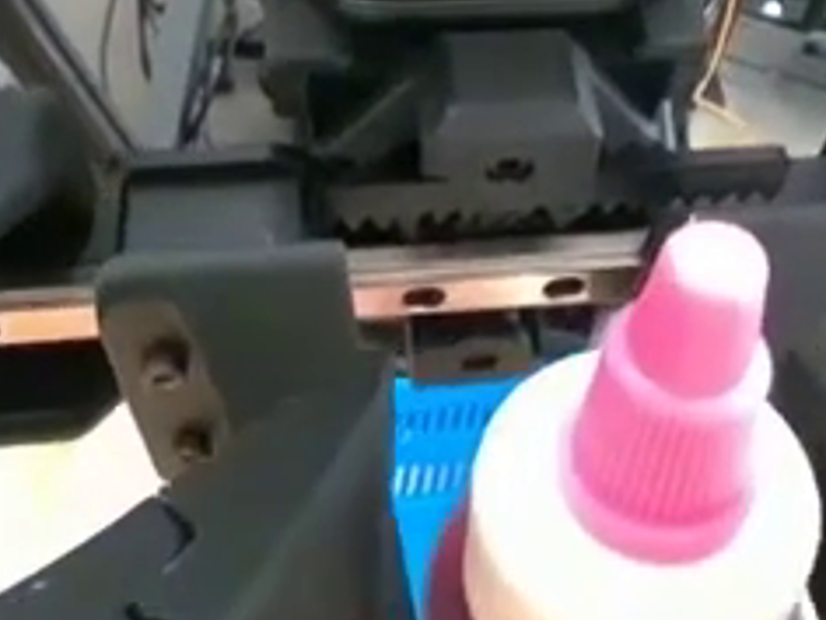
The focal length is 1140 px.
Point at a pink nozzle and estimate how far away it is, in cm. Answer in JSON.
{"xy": [684, 376], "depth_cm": 7.4}
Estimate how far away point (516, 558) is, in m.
0.081
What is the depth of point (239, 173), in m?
0.144
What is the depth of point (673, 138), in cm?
16.0
